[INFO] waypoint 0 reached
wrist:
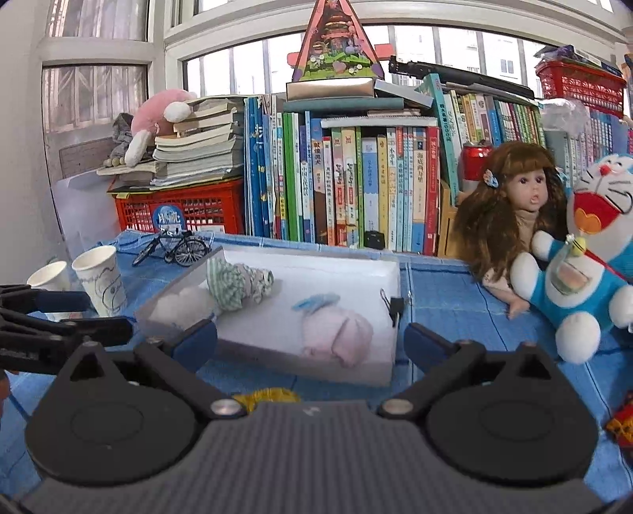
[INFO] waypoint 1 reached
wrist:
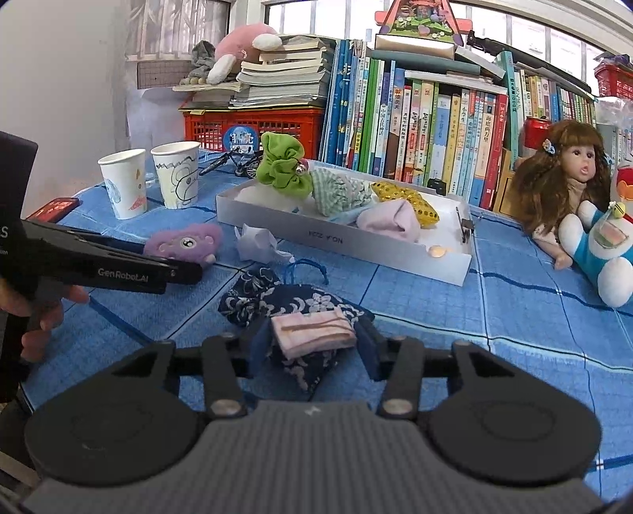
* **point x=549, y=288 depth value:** 10.1 inches.
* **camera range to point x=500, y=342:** 7.6 inches.
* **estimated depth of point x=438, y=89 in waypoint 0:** 16.5 inches.
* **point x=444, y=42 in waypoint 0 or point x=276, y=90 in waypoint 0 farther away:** Point x=276, y=90 in waypoint 0.
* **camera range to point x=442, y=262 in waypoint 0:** 18.4 inches.
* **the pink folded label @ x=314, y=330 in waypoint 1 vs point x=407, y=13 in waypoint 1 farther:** Point x=407, y=13 in waypoint 1.
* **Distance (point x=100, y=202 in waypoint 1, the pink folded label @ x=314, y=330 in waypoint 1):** 18.7 inches.
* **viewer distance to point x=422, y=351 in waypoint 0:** 4.2 inches.
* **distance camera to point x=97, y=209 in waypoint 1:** 15.2 inches.
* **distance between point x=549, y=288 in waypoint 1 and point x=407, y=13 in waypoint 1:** 23.6 inches.
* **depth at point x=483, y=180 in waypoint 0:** 15.2 inches.
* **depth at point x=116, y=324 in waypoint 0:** 6.1 inches.
